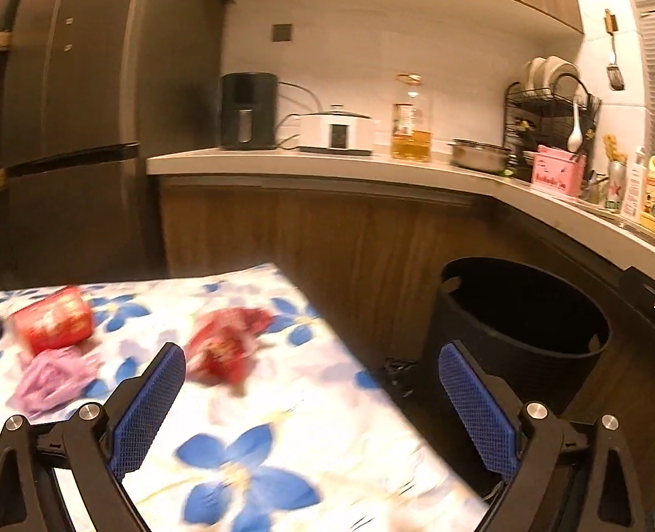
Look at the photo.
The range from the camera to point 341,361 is 31.3 centimetres.
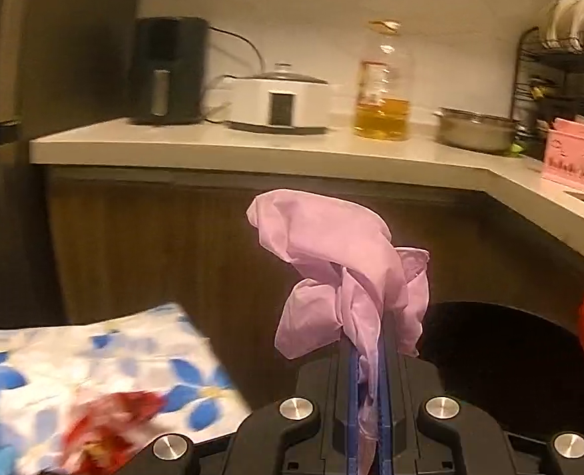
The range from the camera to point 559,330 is 34.6 centimetres.
